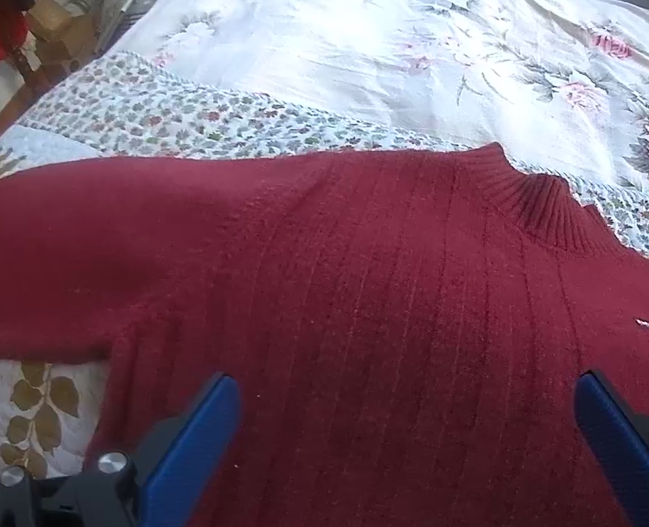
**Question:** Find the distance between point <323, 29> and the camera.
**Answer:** It's roughly 72.6 cm from the lens.

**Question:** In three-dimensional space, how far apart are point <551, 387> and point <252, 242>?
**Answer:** Around 17.0 cm.

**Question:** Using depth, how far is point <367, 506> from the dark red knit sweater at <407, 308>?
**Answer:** Roughly 9.4 cm.

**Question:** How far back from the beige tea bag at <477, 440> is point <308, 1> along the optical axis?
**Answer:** No beige tea bag in view, so I can't say.

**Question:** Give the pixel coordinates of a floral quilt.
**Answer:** <245, 119>

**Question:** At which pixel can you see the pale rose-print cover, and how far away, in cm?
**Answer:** <475, 65>, 60.4 cm

